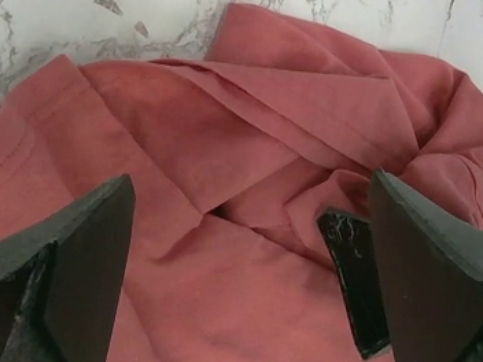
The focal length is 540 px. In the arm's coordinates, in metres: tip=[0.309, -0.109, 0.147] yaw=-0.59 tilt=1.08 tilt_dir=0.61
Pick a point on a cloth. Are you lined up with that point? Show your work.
Cloth: at (254, 137)
Going straight down, the gripper lands at: (93, 181)
Error right in the picture: about 0.074 m
Error up in the picture: about 0.022 m
Picture right, in the arm's axes = (cos(yaw), sin(yaw)) = (cos(-0.59), sin(-0.59)) = (0.831, -0.556)
Picture up, in the arm's axes = (-sin(yaw), cos(yaw)) = (0.556, 0.831)
Move = error right * picture right + error up * picture up = 0.074 * (0.831, -0.556) + 0.022 * (0.556, 0.831) = (0.074, -0.023) m
New position = tip + move = (0.309, -0.109) + (0.074, -0.023) = (0.383, -0.132) m
Distance to move = sqrt(0.074^2 + (-0.023)^2) = 0.077 m
Lined up (within 0.02 m)? 0.077 >= 0.02, so no
